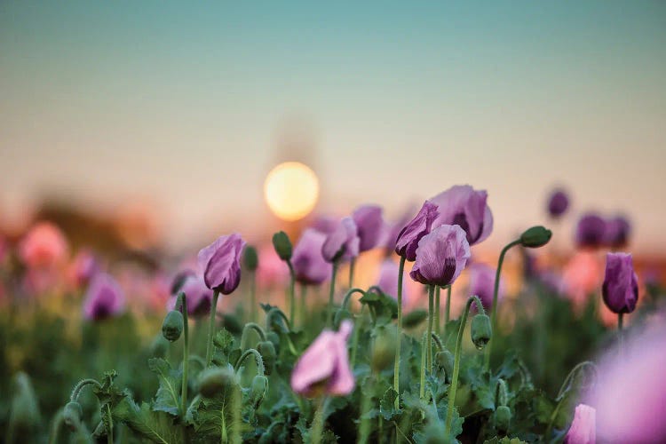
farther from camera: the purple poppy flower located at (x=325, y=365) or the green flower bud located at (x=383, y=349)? the green flower bud
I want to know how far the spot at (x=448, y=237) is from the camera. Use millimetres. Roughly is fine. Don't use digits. one thousand seventy-two millimetres
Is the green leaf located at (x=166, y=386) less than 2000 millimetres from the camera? yes
